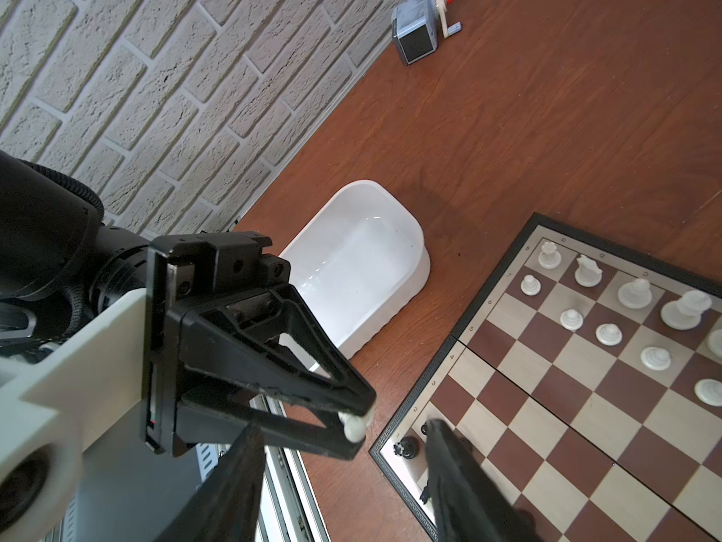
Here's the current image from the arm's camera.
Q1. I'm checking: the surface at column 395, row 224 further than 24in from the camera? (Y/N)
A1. N.

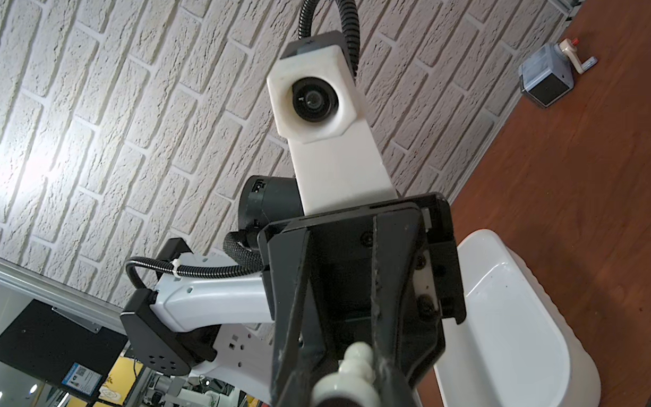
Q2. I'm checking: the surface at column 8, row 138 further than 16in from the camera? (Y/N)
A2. Y.

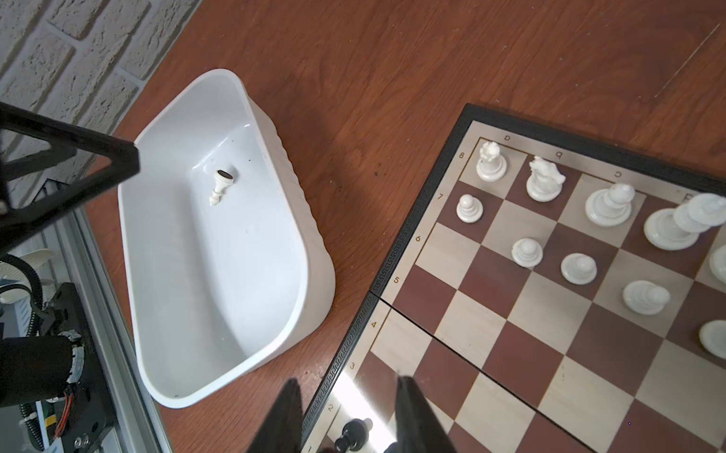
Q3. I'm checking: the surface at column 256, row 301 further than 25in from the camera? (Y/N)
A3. N.

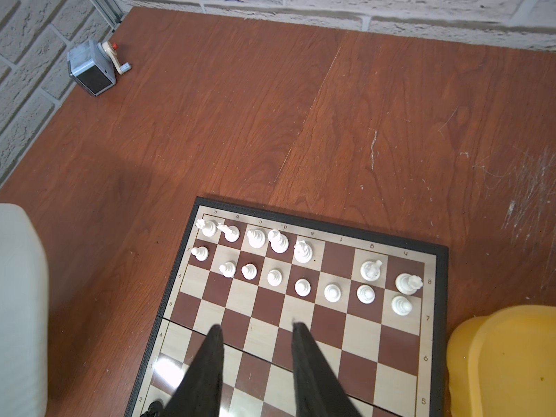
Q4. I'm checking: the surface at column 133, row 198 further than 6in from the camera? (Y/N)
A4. Y.

